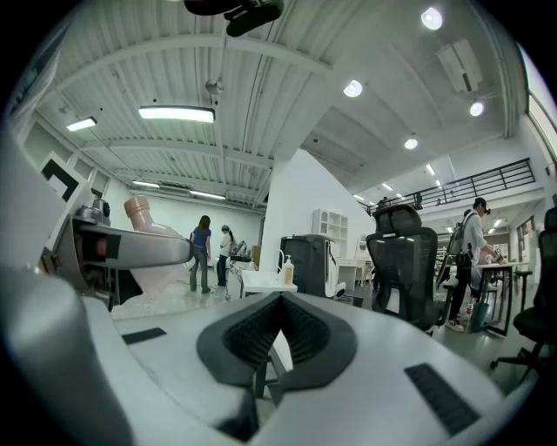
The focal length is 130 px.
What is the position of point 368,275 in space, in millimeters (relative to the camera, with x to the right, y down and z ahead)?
(2629, 1508, 3434)

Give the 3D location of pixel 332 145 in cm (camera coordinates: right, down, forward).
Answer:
(236.7, -371.7, 533.2)

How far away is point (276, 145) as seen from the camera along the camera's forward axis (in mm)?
2139

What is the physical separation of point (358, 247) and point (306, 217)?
1.912 meters

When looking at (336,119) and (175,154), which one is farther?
(336,119)

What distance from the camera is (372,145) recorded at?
465.6 cm

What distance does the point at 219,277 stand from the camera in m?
3.056

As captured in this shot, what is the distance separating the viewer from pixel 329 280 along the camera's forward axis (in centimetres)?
159.9

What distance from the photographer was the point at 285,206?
2077 mm

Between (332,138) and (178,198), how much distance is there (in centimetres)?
670.7

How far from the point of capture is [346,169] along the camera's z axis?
655.5 cm

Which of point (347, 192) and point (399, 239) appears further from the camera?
point (347, 192)

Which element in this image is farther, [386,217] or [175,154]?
[175,154]

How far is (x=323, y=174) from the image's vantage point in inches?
137.94

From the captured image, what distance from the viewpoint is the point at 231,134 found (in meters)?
1.883

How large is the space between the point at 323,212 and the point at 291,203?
2.622 feet

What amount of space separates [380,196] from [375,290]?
5.545 m
